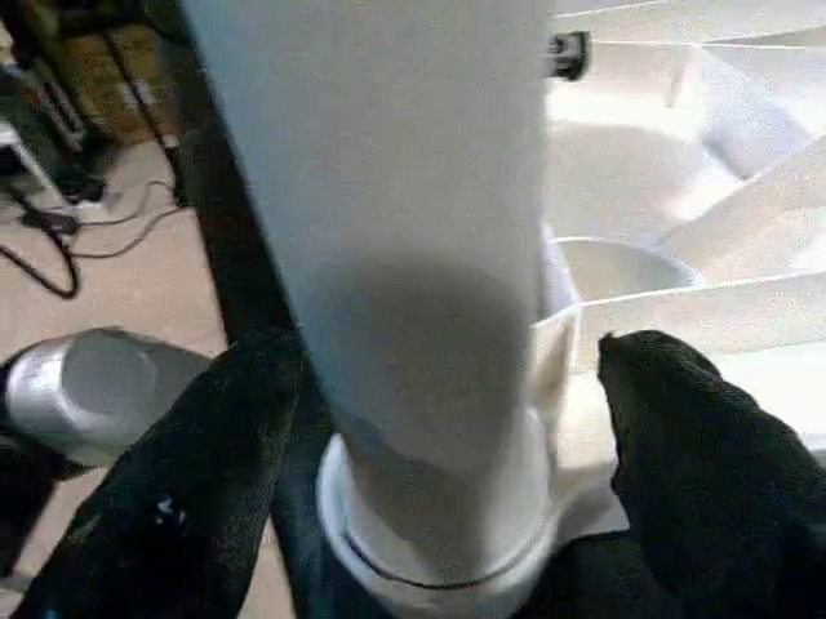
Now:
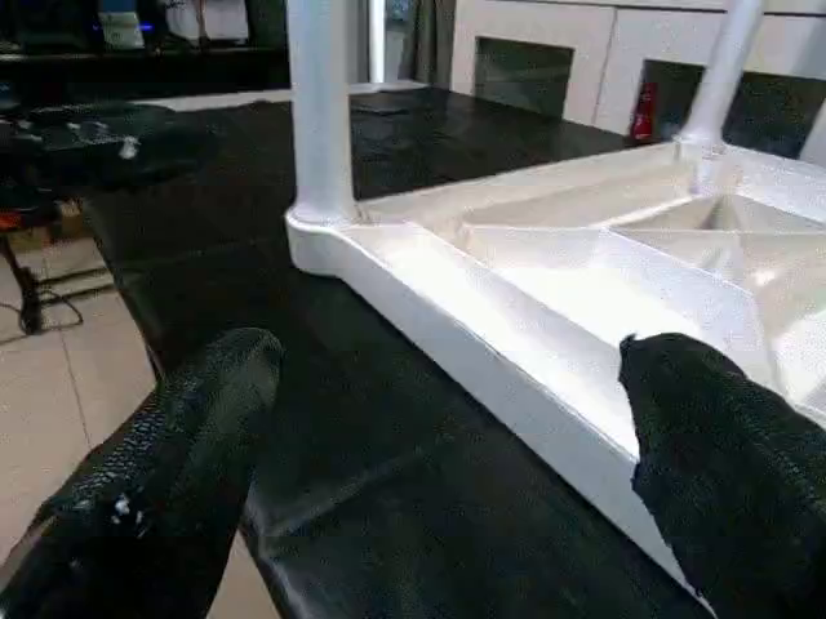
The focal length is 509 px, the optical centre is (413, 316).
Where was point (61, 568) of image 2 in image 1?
on the gripper
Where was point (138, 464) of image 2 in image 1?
on the gripper
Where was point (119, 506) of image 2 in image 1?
on the gripper
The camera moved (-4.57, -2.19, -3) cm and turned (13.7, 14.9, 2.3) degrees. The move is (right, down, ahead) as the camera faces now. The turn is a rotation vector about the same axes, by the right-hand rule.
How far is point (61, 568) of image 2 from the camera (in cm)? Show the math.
Match in image 1: it moves with the camera, so can't triangulate
Estimated depth ≈ 4.9 cm
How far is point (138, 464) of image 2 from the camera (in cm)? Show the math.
Match in image 1: it moves with the camera, so can't triangulate
Estimated depth ≈ 6.0 cm
